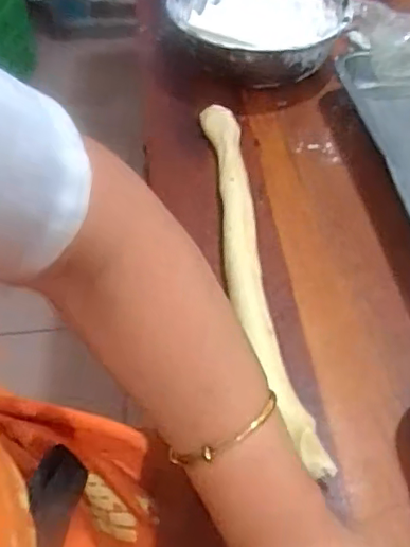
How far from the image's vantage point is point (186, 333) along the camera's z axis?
315mm

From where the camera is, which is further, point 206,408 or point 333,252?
point 333,252

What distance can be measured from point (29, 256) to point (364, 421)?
11.15 inches

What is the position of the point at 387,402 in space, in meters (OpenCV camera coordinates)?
(0.133, 0.090, 0.454)

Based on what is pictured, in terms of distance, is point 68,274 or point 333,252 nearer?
point 68,274

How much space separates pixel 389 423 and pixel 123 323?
0.747 ft

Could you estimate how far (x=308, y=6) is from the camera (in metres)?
0.78

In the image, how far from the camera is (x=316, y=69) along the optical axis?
72.7 cm

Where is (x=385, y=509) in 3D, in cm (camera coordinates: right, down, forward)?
(11.6, 14.7, 41.2)

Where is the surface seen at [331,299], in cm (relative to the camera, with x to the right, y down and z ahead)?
(10.7, 1.9, 51.6)

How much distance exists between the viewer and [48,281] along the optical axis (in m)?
0.32

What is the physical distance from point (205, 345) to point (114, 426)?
0.604ft

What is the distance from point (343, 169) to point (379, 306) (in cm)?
17.7

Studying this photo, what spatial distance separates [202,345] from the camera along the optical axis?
1.057ft

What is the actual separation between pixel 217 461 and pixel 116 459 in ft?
0.52

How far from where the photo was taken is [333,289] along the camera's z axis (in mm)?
523

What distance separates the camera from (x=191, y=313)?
0.32 meters

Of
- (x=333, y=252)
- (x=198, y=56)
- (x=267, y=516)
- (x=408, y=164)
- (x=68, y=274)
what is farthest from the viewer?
(x=198, y=56)

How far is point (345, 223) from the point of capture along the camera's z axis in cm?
57.3

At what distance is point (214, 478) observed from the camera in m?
0.34

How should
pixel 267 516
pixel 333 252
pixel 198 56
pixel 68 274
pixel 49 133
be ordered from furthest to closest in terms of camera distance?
pixel 198 56 → pixel 333 252 → pixel 267 516 → pixel 68 274 → pixel 49 133

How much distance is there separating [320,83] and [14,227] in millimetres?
570
